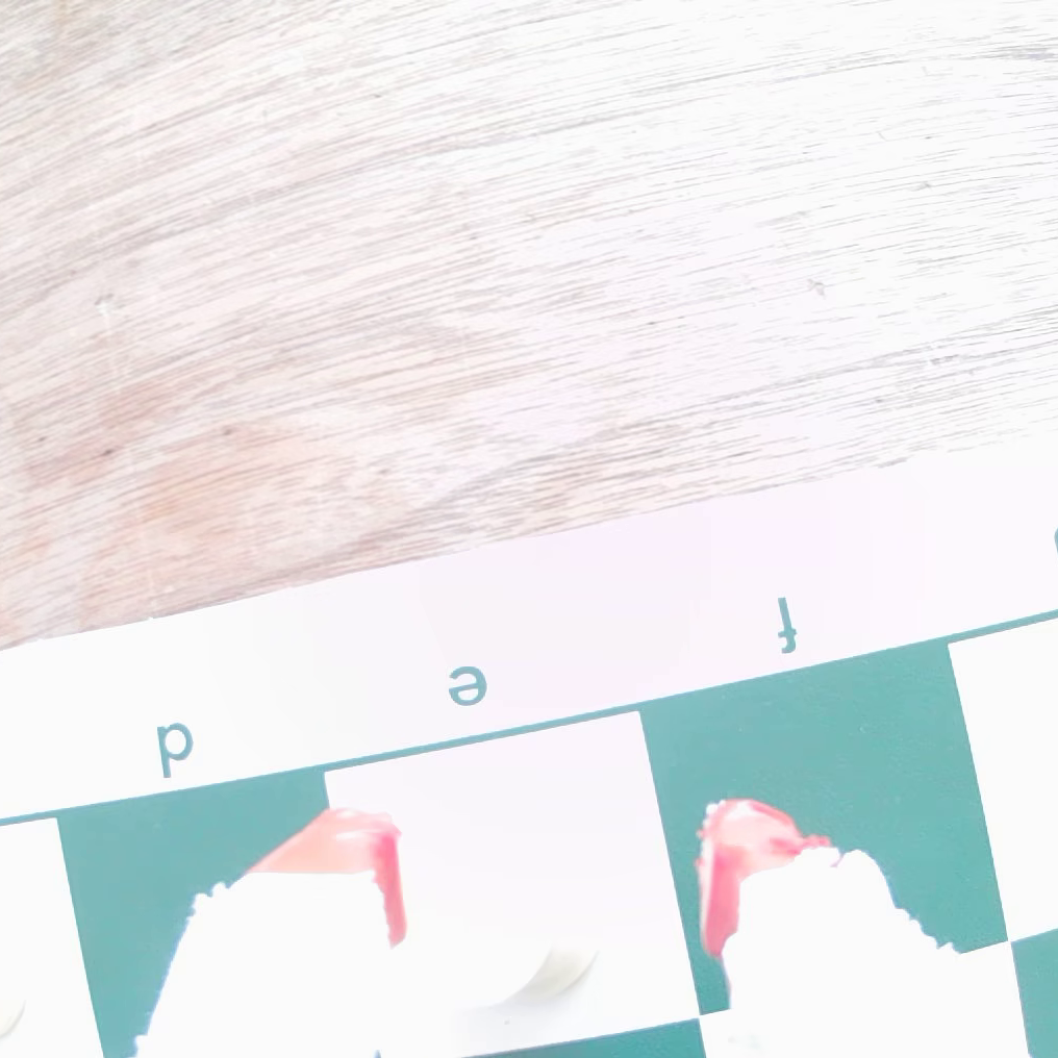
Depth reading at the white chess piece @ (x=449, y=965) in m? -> 0.144
